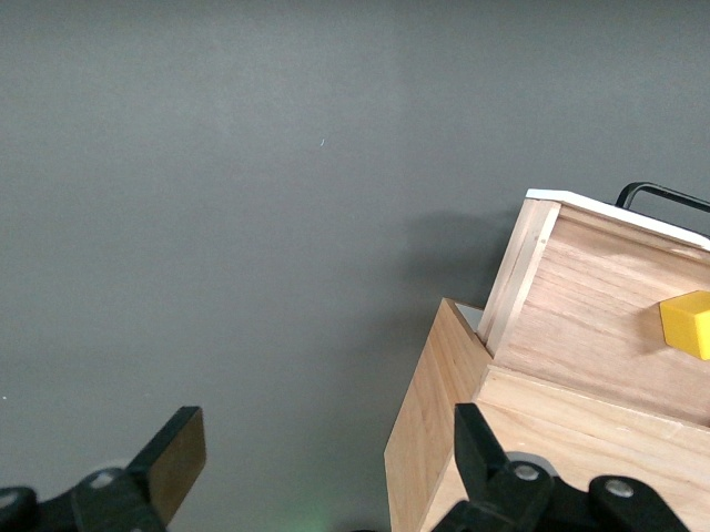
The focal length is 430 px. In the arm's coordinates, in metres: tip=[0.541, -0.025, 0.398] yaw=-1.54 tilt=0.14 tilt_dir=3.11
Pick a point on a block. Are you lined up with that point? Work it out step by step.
Block: at (688, 323)
Going straight down, the gripper lands at: (352, 249)
Error right in the picture ≈ 0.327 m
Error up in the picture ≈ -0.050 m
Picture right, in the arm's axes = (cos(yaw), sin(yaw)) = (cos(-1.54), sin(-1.54)) = (0.031, -1.000)
Picture up, in the arm's axes = (-sin(yaw), cos(yaw)) = (1.000, 0.031)
Move = error right · picture right + error up · picture up = 0.327 · (0.031, -1.000) + (-0.050) · (1.000, 0.031) = (-0.040, -0.329) m
New position = tip + move = (0.541, -0.025) + (-0.040, -0.329) = (0.501, -0.354) m
Length of the move = √((-0.040)² + (-0.329)²) = 0.331 m
Lined up (within 0.02 m)? 0.331 ≥ 0.02, so no
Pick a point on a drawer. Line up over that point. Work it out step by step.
Drawer: at (599, 323)
Going straight down, the gripper lands at: (352, 249)
Error right in the picture ≈ 0.264 m
Error up in the picture ≈ -0.063 m
Picture right, in the arm's axes = (cos(yaw), sin(yaw)) = (cos(-1.54), sin(-1.54)) = (0.031, -1.000)
Picture up, in the arm's axes = (-sin(yaw), cos(yaw)) = (1.000, 0.031)
Move = error right · picture right + error up · picture up = 0.264 · (0.031, -1.000) + (-0.063) · (1.000, 0.031) = (-0.055, -0.266) m
New position = tip + move = (0.541, -0.025) + (-0.055, -0.266) = (0.486, -0.291) m
Length of the move = √((-0.055)² + (-0.266)²) = 0.272 m
Lined up before the move (within 0.02 m)? 0.272 ≥ 0.02, so no
